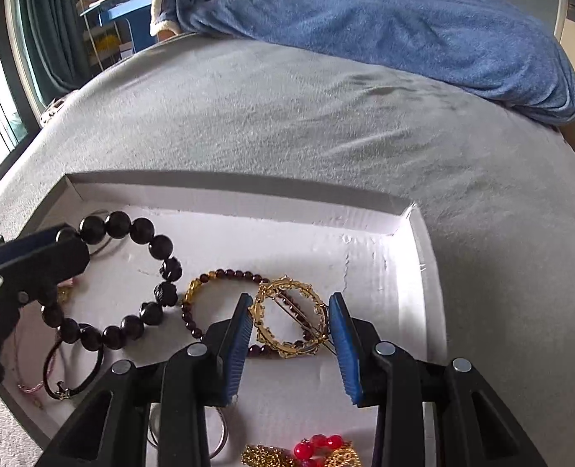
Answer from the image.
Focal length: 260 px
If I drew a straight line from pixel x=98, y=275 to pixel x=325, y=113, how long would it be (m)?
Roughly 0.284 m
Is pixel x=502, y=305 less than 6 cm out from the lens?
No
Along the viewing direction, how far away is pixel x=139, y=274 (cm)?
Roughly 15.0 cm
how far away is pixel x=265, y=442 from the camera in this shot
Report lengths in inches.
Roughly 3.7 in
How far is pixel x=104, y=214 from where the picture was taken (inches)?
Roughly 7.1 in
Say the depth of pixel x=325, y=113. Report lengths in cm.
Roughly 28.1 cm
